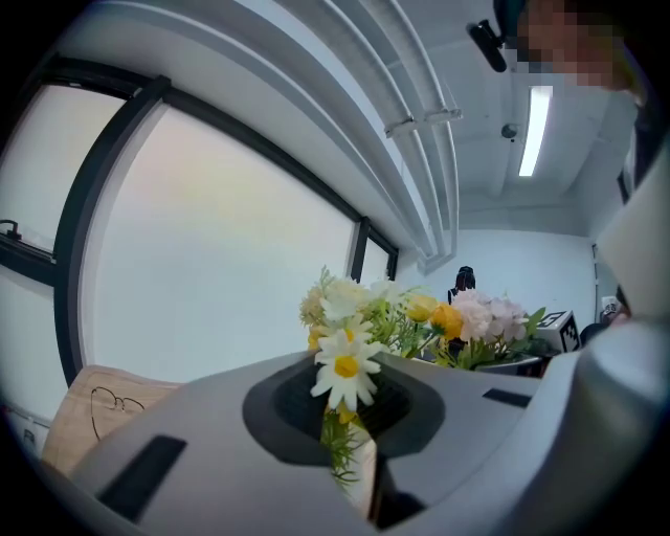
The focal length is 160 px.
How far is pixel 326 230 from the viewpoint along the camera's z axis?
105.9 cm

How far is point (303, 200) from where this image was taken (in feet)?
2.928

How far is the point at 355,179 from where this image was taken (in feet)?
2.770

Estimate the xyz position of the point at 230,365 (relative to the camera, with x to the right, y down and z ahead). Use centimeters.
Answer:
(-50.9, 47.7, 61.9)

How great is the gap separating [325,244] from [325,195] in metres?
0.328

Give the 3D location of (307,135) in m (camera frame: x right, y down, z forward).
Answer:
(-0.124, -0.600, 0.582)

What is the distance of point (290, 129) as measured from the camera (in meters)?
0.552

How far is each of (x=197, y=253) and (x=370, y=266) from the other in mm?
1329

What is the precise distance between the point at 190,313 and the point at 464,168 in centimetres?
315.4

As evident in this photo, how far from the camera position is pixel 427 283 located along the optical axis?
91.84 inches

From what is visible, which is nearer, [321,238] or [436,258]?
[321,238]

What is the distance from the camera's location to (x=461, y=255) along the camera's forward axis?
2107 millimetres

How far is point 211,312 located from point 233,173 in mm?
632

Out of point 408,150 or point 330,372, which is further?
point 408,150

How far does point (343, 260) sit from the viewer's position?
1.231 m

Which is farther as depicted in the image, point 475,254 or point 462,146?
point 475,254

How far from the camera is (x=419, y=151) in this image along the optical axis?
71.8cm

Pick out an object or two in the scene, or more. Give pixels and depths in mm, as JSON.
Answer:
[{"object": "white daisy", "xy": [344, 370], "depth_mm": 82}]
